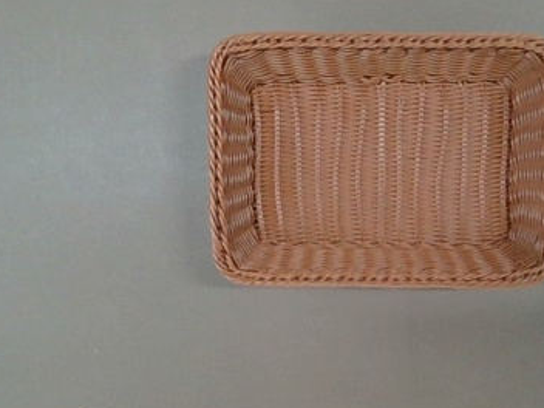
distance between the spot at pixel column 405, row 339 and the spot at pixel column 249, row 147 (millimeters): 269
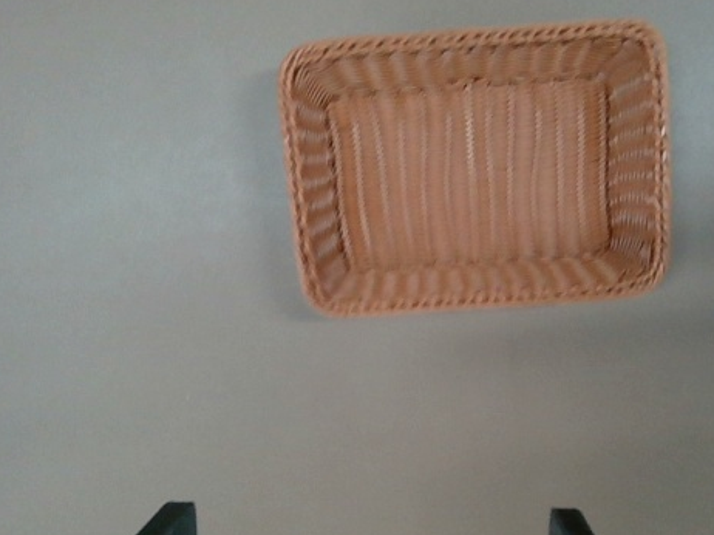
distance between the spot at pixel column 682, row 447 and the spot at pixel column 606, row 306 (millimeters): 184
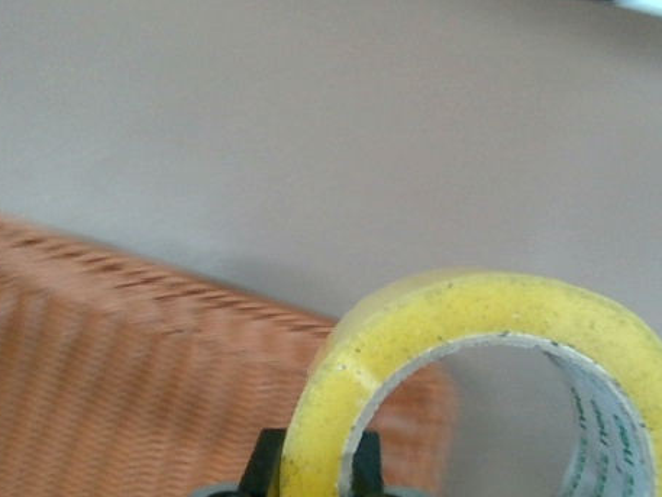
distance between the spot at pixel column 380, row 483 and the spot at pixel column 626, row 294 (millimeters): 306
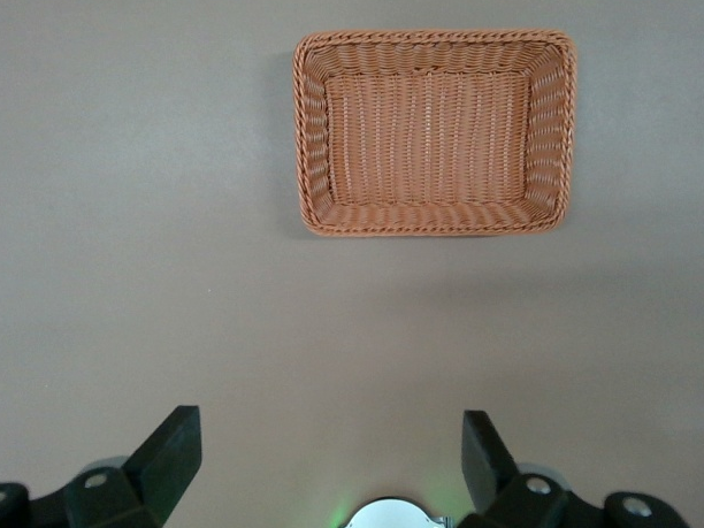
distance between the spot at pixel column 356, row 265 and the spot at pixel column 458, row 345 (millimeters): 199
